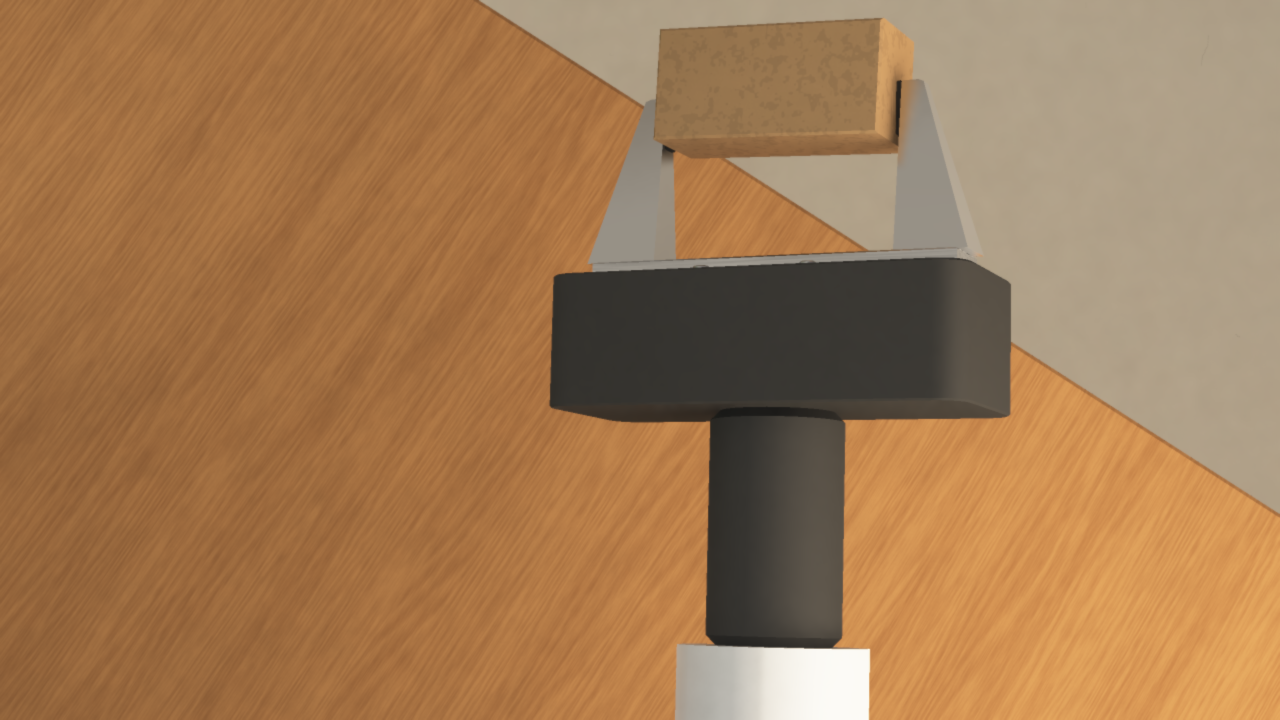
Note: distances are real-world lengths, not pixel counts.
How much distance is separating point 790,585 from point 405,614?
0.830 ft

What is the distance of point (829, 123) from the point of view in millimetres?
664

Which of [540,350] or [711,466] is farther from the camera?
[540,350]

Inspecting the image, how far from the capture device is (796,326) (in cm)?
64.6

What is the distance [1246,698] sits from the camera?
34.84 inches

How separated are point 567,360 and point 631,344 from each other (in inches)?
0.85

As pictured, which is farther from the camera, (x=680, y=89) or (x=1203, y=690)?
(x=1203, y=690)

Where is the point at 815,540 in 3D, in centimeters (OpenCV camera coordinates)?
(5.2, 5.3, 65.5)

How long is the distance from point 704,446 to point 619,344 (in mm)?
222

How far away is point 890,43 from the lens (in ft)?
2.189

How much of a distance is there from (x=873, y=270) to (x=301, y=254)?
0.319 meters

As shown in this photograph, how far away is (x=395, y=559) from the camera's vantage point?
0.866 meters

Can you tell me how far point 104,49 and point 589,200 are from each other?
0.203m

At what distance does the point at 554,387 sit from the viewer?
26.67 inches

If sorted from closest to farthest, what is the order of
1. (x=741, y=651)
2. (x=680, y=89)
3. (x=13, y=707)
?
(x=741, y=651)
(x=680, y=89)
(x=13, y=707)

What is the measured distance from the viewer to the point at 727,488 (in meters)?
0.661

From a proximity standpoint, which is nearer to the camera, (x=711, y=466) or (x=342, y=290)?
(x=711, y=466)

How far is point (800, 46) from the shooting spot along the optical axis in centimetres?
67.0

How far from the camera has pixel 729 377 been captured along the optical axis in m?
0.653

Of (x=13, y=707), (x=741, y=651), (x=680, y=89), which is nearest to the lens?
(x=741, y=651)

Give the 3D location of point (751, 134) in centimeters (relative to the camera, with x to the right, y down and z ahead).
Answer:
(3.4, -6.8, 67.4)

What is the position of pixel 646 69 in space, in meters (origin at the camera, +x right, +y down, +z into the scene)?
(0.005, -0.240, 1.843)

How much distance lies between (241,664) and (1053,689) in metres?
0.317
